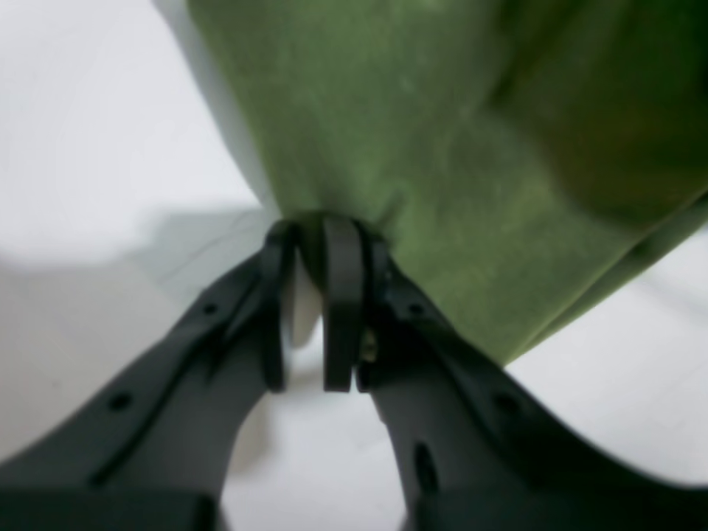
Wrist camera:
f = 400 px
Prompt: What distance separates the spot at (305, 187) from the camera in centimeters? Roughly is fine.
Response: 11 centimetres

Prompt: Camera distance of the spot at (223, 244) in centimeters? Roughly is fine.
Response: 11 centimetres

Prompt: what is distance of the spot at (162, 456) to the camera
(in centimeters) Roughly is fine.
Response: 6 centimetres

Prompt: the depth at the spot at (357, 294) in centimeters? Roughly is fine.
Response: 9 centimetres

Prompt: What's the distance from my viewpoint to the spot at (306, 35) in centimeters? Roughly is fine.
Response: 10 centimetres

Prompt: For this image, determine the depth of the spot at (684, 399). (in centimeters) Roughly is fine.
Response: 17 centimetres

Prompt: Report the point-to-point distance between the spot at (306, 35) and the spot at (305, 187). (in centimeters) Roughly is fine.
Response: 4 centimetres

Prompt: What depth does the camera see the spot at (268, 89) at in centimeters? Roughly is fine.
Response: 10 centimetres

